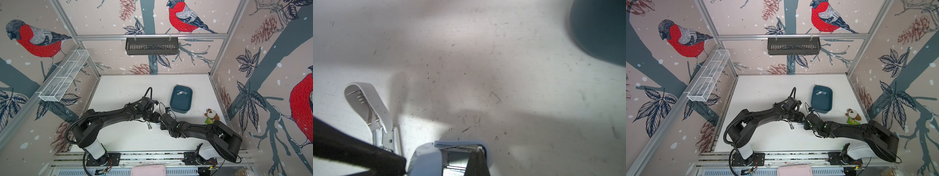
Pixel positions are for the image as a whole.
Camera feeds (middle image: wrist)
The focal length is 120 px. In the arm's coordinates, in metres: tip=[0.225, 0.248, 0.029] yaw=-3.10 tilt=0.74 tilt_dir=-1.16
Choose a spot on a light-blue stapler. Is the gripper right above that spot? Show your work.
Light-blue stapler: at (425, 167)
Where the gripper would land: (480, 152)
Error right in the picture ≈ -0.016 m
Error up in the picture ≈ 0.005 m, ignoring height (the point only appears below the landing spot because of the viewpoint)
Picture right, in the arm's axes = (cos(yaw), sin(yaw)) = (cos(-3.10), sin(-3.10)) = (-0.999, -0.042)
Picture up, in the arm's axes = (-sin(yaw), cos(yaw)) = (0.042, -0.999)
Move = error right × picture right + error up × picture up = -0.016 × (-0.999, -0.042) + 0.005 × (0.042, -0.999) = (0.016, -0.004) m
Goal = tip + move = (0.225, 0.248) + (0.016, -0.004) = (0.241, 0.244) m
Length of the move = √(0.016² + (-0.004)²) = 0.016 m
Lined up (within 0.02 m)? 0.016 < 0.02, so yes
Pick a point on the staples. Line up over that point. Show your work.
Staples: at (456, 160)
Where the gripper would land: (480, 152)
Error right in the picture ≈ -0.018 m
Error up in the picture ≈ -0.004 m
Picture right, in the arm's axes = (cos(yaw), sin(yaw)) = (cos(-3.10), sin(-3.10)) = (-0.999, -0.042)
Picture up, in the arm's axes = (-sin(yaw), cos(yaw)) = (0.042, -0.999)
Move = error right × picture right + error up × picture up = -0.018 × (-0.999, -0.042) + (-0.004) × (0.042, -0.999) = (0.018, 0.005) m
Goal = tip + move = (0.225, 0.248) + (0.018, 0.005) = (0.243, 0.253) m
Length of the move = √(0.018² + 0.005²) = 0.019 m
Lined up before moving (within 0.02 m)? 0.019 < 0.02, so yes
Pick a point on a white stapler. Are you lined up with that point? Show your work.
White stapler: at (366, 107)
Where the gripper would land: (480, 152)
Error right in the picture ≈ -0.122 m
Error up in the picture ≈ 0.040 m
Picture right, in the arm's axes = (cos(yaw), sin(yaw)) = (cos(-3.10), sin(-3.10)) = (-0.999, -0.042)
Picture up, in the arm's axes = (-sin(yaw), cos(yaw)) = (0.042, -0.999)
Move = error right × picture right + error up × picture up = -0.122 × (-0.999, -0.042) + 0.040 × (0.042, -0.999) = (0.124, -0.035) m
Goal = tip + move = (0.225, 0.248) + (0.124, -0.035) = (0.349, 0.213) m
Length of the move = √(0.124² + (-0.035)²) = 0.129 m
Lined up (within 0.02 m)? 0.129 ≥ 0.02, so no
